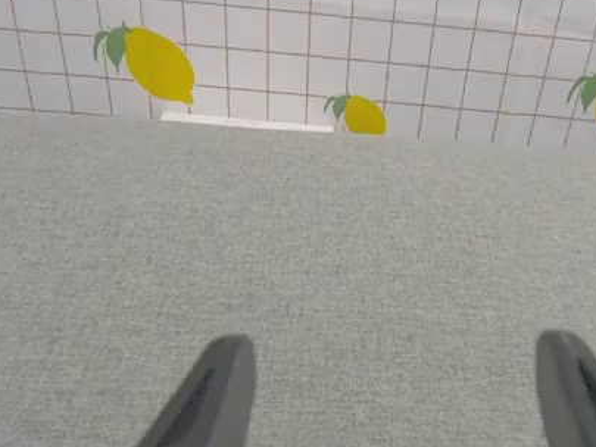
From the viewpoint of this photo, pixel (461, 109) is 93 centimeters away.
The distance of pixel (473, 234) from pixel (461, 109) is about 65 centimeters.
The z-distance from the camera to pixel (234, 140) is 41 centimeters.
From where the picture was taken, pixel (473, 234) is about 32 centimeters away.
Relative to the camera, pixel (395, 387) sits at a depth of 23 centimeters.
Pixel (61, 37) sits 92 centimeters from the camera.
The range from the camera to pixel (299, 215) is 33 centimeters.
